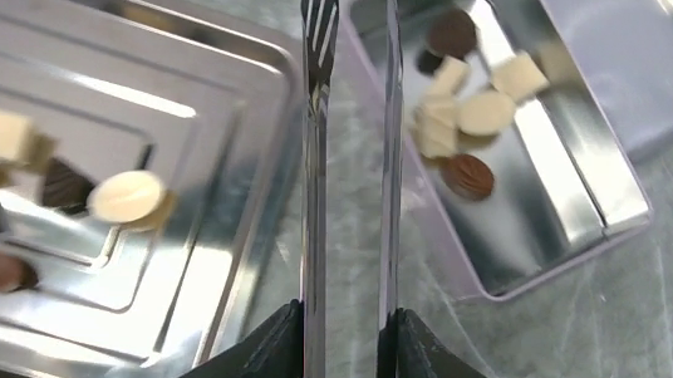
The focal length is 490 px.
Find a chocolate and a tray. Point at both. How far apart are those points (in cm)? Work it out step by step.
Chocolate: at (466, 175), depth: about 30.3 cm
Tray: at (132, 77), depth: about 30.4 cm
Difference in the image plane: about 21.6 cm
Depth difference = 30.4 - 30.3 = 0.1 cm
Straight-line distance = sqrt(difference in the image plane^2 + depth difference^2) = sqrt(21.6^2 + 0.1^2) = 21.6 cm
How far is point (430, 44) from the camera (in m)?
0.31
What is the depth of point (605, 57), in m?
0.34
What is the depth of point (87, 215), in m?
0.29
